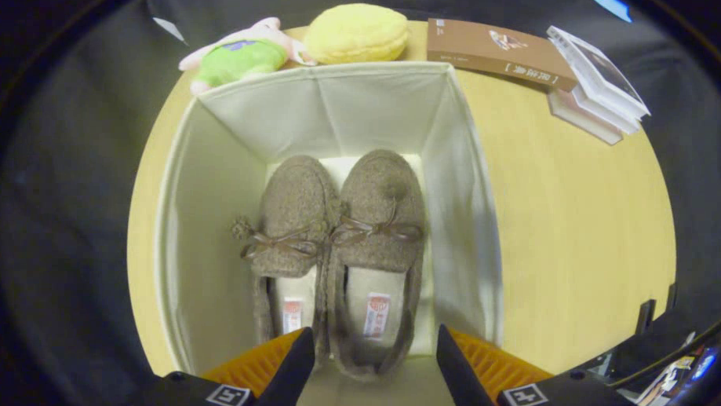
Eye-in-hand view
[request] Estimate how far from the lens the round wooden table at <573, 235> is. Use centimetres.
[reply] I'd say 26.9 centimetres.
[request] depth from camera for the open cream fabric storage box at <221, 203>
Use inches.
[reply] I'd say 7.9 inches.
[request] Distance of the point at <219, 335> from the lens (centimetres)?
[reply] Close to 15.5 centimetres.
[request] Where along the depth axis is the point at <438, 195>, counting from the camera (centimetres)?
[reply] 21.9 centimetres.
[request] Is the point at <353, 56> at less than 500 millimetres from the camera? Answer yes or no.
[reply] Yes
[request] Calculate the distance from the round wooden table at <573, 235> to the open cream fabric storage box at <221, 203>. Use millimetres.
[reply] About 427 millimetres.
